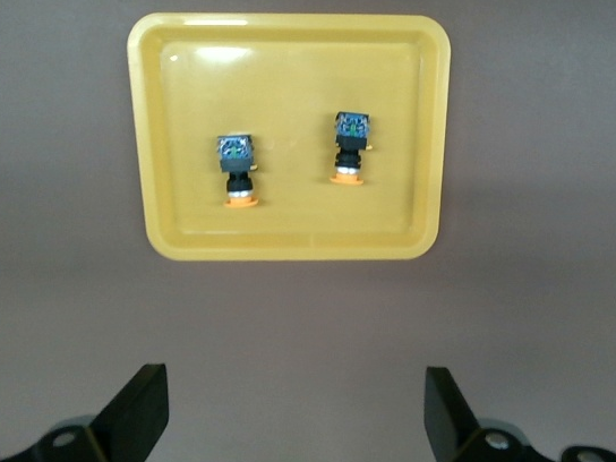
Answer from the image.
1. What's the camera depth reading for the spot at pixel (408, 271), in millimeters?
544
2. Tell me how far into the scene the spot at pixel (410, 313) sits, measured from the camera. (Unit: millimeters)
560
3. How far apart, point to point, are the spot at pixel (544, 78) and the spot at pixel (408, 271), in millimeters?
273
